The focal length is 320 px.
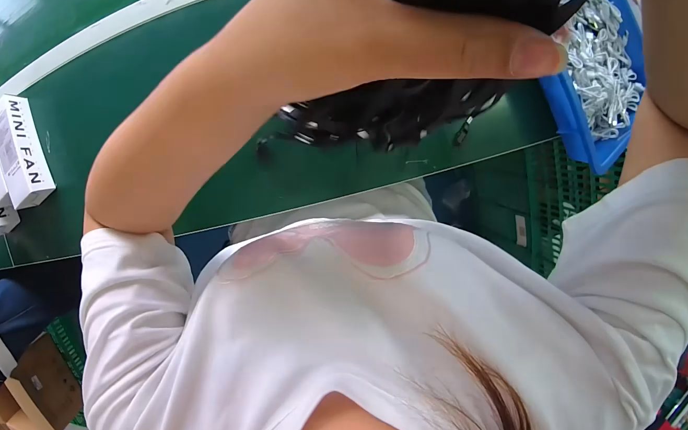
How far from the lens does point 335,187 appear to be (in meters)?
0.388

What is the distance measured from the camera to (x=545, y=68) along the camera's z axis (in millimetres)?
73

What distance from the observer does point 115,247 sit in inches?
8.01

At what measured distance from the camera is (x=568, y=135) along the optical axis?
376mm

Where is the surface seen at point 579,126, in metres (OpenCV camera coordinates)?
(0.319, -0.103, 0.333)

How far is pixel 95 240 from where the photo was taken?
0.206 meters

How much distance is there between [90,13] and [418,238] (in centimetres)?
53.0

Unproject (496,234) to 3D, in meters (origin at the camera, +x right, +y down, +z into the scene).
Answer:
(0.529, 0.081, 1.030)

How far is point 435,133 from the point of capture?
38.3 centimetres

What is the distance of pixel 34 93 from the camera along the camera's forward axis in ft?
0.997

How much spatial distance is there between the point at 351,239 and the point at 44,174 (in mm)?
463

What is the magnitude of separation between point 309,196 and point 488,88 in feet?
0.902

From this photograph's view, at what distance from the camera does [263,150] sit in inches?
14.27

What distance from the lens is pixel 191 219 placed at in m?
0.384

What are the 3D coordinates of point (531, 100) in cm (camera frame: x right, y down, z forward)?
(28.3, -15.7, 39.5)
